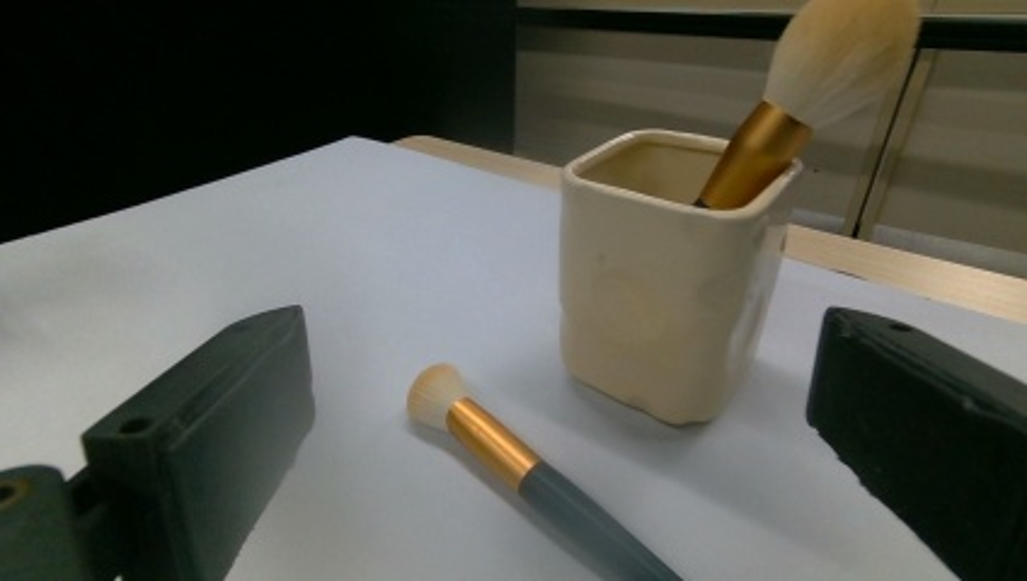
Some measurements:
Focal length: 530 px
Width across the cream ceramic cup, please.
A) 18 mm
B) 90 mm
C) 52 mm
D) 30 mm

B

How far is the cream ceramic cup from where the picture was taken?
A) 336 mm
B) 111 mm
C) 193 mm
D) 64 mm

C

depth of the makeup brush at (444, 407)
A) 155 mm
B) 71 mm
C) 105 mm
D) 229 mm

D

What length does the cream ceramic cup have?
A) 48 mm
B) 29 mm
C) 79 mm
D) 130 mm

D

